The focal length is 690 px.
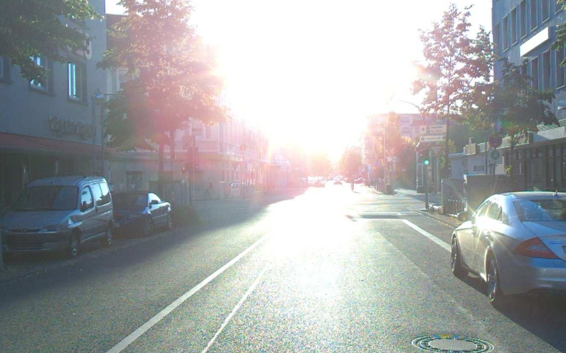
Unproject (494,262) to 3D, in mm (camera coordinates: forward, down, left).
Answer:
(8907, 1079, -2763)

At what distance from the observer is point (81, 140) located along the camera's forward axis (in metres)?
28.4

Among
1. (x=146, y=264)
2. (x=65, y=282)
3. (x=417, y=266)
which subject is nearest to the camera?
(x=65, y=282)

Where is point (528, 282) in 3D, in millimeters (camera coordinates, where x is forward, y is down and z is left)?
(7693, 1145, -2772)

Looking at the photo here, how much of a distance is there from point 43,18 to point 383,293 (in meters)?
7.00

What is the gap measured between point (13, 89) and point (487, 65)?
67.6 feet

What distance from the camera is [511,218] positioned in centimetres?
844

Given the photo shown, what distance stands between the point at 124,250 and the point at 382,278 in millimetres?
8002

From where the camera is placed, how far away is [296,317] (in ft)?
25.7

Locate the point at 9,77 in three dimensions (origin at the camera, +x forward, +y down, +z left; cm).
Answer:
(2240, -301, 871)

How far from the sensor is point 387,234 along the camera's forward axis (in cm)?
1974

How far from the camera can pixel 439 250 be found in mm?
15171

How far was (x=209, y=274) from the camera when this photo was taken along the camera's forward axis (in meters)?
11.4

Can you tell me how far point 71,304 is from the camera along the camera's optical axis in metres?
8.82

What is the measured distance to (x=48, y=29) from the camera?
1145cm

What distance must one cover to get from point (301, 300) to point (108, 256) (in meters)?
8.05

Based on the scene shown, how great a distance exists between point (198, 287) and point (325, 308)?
2.38 metres

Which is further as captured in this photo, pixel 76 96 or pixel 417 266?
pixel 76 96

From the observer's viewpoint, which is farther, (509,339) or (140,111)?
(140,111)

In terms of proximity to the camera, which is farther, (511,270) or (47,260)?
(47,260)

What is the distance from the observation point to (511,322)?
757 cm

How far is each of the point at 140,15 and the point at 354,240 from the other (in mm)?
14507

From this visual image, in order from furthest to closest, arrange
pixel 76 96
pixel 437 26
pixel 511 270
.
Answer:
pixel 437 26 > pixel 76 96 > pixel 511 270
